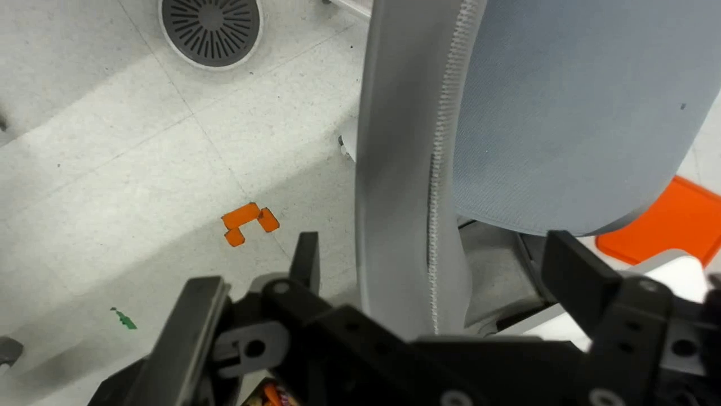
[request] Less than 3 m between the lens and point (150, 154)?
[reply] yes
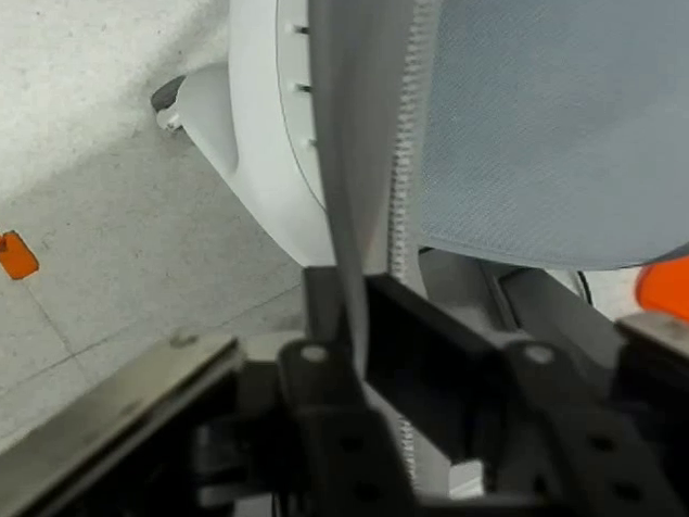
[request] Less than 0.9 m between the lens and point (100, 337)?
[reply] no
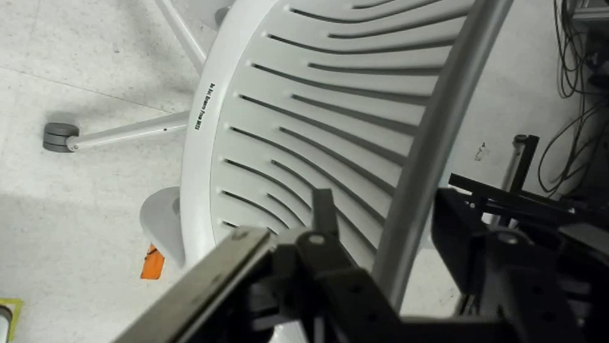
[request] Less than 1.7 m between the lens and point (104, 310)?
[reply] yes
